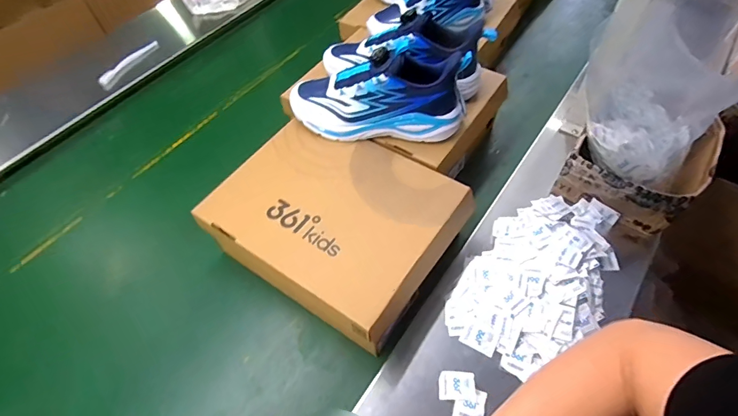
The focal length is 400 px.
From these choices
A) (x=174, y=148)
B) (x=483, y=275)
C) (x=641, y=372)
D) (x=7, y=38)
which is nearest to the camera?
(x=641, y=372)

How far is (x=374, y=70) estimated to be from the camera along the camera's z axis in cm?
56.9

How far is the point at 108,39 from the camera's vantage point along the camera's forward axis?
1.595 metres

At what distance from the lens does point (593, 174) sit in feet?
1.914

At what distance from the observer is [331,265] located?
20.14 inches

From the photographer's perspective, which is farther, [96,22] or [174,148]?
[96,22]

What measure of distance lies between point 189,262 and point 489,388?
1.805 ft

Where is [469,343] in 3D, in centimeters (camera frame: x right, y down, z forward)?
(13.3, 17.9, 53.4)

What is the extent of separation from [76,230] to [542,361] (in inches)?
30.97

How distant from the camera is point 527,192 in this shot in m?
1.001

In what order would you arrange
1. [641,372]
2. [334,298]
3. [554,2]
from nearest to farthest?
1. [641,372]
2. [334,298]
3. [554,2]

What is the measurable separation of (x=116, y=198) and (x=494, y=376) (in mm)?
711

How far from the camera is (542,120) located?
2.508 feet

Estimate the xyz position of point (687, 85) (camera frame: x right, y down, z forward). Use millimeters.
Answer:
(446, -172, 567)

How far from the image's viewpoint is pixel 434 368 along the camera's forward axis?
1.714 ft

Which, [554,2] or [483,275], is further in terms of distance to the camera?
[554,2]

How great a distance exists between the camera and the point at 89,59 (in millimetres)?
1600

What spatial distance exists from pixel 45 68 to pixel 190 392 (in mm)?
1563

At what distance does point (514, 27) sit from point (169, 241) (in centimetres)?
85.7

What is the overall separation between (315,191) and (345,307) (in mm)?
184

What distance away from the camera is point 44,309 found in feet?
2.278

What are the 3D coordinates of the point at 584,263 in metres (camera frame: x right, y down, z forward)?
(0.301, 0.078, 0.564)

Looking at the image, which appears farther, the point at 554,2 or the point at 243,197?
the point at 554,2
